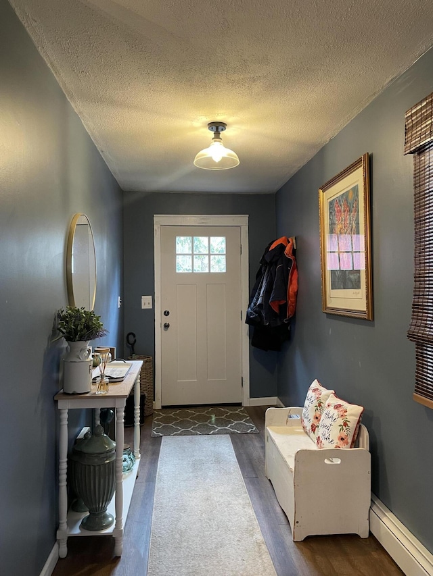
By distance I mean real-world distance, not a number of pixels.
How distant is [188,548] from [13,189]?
1811 millimetres

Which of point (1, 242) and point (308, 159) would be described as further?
point (308, 159)

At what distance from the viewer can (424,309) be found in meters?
1.73

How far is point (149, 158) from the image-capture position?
3.22m

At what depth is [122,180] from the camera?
3.88 meters

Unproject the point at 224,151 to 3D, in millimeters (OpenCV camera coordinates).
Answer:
(53, -850, 2600)

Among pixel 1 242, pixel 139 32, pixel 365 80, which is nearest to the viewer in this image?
pixel 1 242

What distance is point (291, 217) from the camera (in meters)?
3.84

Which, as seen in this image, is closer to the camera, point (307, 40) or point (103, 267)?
point (307, 40)

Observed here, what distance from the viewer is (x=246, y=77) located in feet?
6.54

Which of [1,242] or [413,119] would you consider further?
[413,119]

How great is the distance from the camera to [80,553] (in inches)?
78.7

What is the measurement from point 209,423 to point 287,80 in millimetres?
2957

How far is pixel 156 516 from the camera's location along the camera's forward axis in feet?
7.61

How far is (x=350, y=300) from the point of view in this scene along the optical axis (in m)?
2.48

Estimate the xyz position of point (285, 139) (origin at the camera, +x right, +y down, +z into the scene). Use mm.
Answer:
(469, -1007, 2828)

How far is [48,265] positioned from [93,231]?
1.01 metres

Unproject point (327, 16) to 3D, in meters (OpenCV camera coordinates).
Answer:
(0.41, -1.01, 1.56)

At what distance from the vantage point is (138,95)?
7.11 ft

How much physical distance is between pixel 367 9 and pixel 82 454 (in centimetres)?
227

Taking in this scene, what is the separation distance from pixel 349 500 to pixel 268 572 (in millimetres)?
541

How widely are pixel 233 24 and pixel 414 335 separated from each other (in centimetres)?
145

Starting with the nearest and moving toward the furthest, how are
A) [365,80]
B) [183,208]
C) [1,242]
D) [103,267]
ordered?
[1,242] → [365,80] → [103,267] → [183,208]
